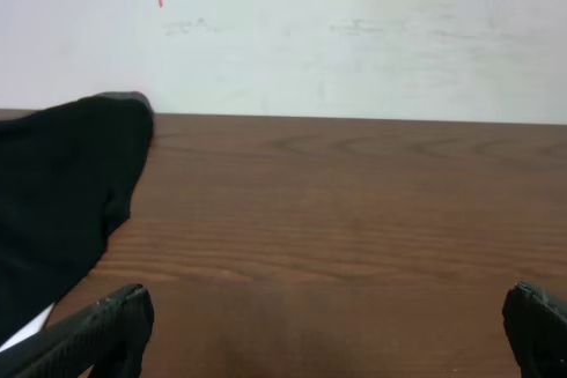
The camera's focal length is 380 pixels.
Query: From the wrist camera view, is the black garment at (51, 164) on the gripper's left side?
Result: yes
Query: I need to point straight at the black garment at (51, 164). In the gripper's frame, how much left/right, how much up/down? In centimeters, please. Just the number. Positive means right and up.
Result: -30.7, -10.2
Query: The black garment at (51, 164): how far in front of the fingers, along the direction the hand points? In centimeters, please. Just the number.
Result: 29.9
